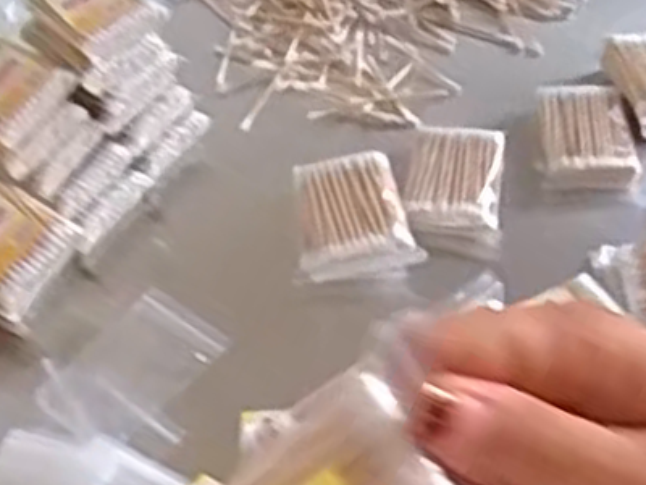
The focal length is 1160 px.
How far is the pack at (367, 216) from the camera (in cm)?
70.3
